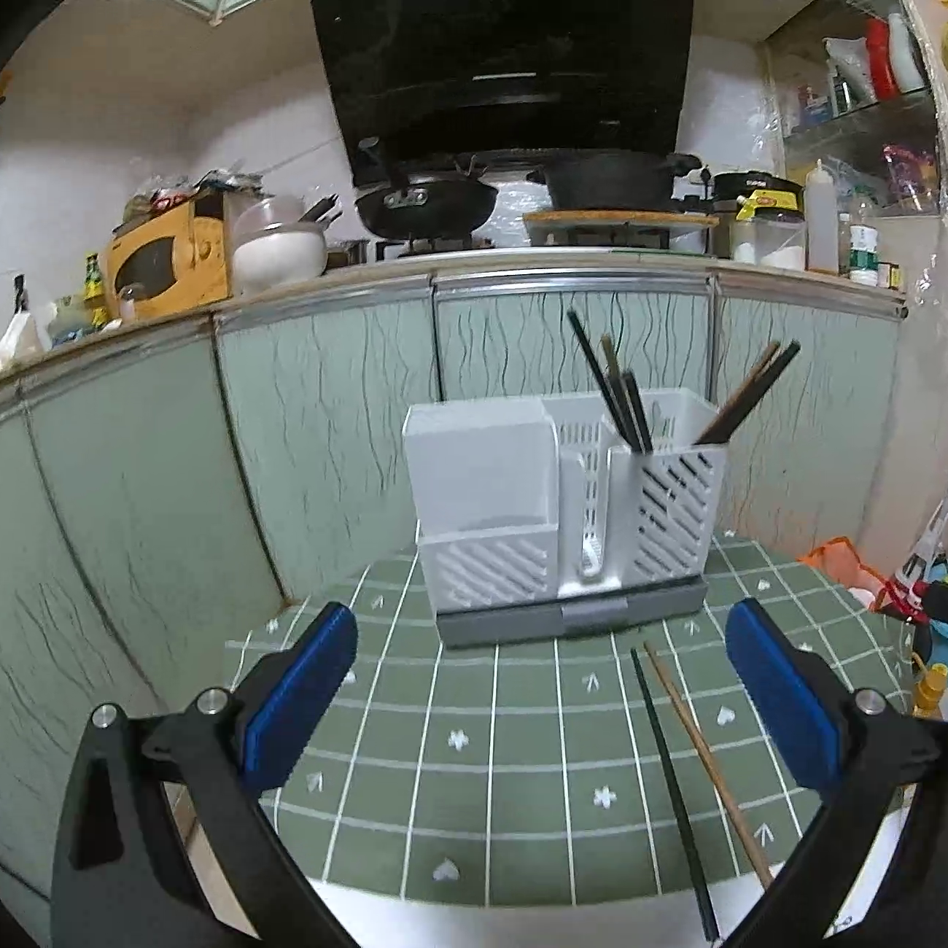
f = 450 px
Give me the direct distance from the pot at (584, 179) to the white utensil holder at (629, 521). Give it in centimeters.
78.4 cm

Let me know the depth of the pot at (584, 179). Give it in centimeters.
76.7 cm

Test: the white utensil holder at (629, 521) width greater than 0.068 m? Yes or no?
Yes

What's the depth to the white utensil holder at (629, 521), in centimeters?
33.6 cm

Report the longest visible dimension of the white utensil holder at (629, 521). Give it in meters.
0.236 m

